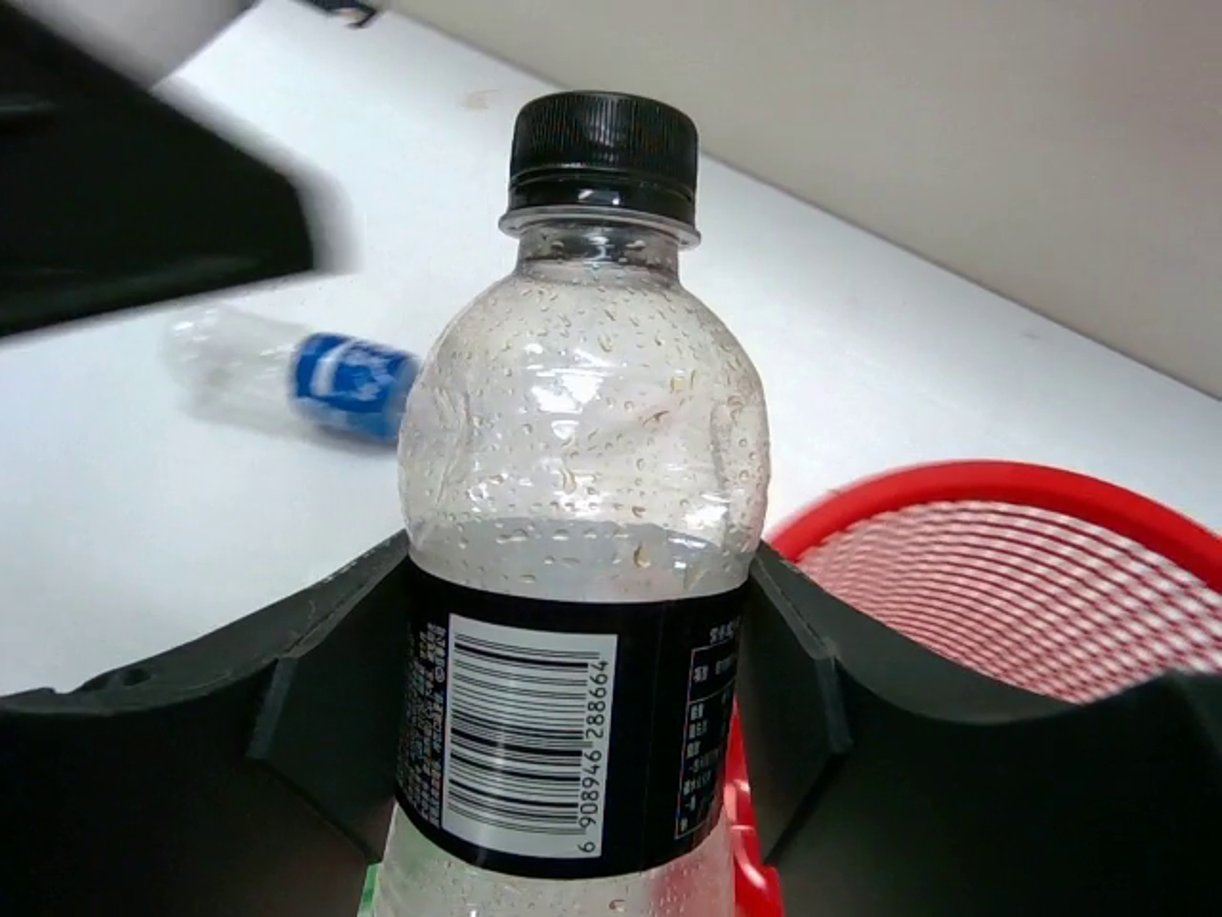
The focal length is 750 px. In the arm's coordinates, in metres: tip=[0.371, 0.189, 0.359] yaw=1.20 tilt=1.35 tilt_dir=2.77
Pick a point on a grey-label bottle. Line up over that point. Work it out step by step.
Grey-label bottle: pixel (575, 575)
Where the gripper would land: (579, 553)
Error right in the picture ~ 0.001 m
Error up in the picture ~ -0.017 m
Picture right, in the arm's axes = (cos(yaw), sin(yaw)) = (cos(1.20), sin(1.20)) = (0.362, 0.932)
Picture up, in the arm's axes = (-sin(yaw), cos(yaw)) = (-0.932, 0.362)
Move = error right * picture right + error up * picture up = 0.001 * (0.362, 0.932) + (-0.017) * (-0.932, 0.362) = (0.016, -0.005) m
Target = tip + move = (0.371, 0.189) + (0.016, -0.005) = (0.387, 0.184) m
Length of the move = sqrt(0.016**2 + (-0.005)**2) = 0.017 m
Lined up before the move (within 0.02 m)? 0.017 < 0.02, so yes
